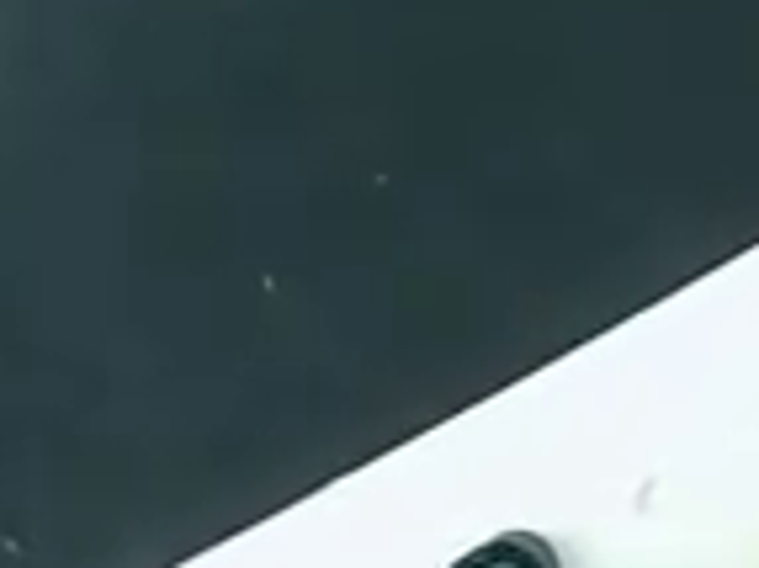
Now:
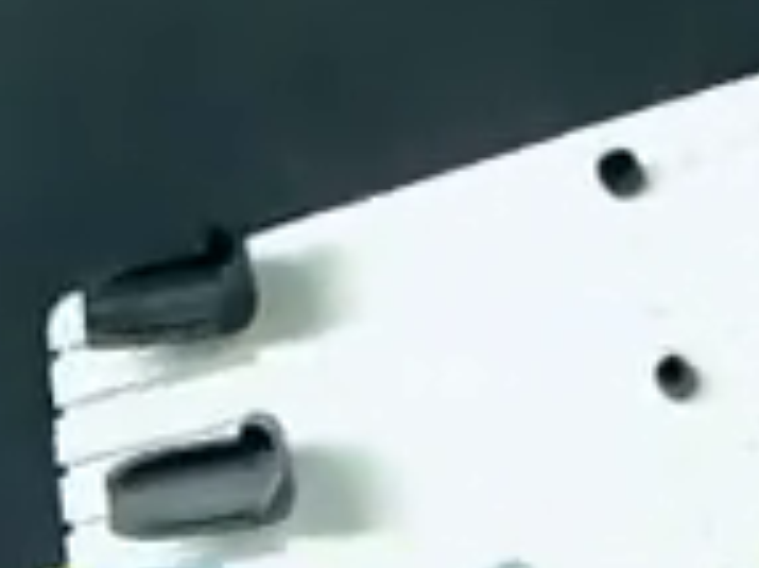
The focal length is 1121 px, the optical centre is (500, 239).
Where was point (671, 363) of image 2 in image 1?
out of view
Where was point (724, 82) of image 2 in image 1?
[685, 258]
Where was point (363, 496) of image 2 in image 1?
out of view
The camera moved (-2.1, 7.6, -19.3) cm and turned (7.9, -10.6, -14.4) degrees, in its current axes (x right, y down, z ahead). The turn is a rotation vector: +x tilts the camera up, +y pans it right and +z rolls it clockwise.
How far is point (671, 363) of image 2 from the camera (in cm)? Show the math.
In image 1: out of view, so can't triangulate
Depth: about 28.7 cm
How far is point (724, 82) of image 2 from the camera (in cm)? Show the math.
In image 1: (685, 258)
Lens distortion: small
Corrected for the turn = (685, 258) rotated by (-7.9, 10.6, 14.4) degrees = (878, 493)
Shift in y = 493 - 82 = 411 px
Pixels from centre = 493 - 239 = 254 px
Depth = (focal length * move down - pixels from centre * move ahead) / shift = (1121 * 7.6 - 254 * (-19.3)) / 411 = (8519.6 - (-4902.2)) / 411 = 13421.8 / 411 = 32.7 cm
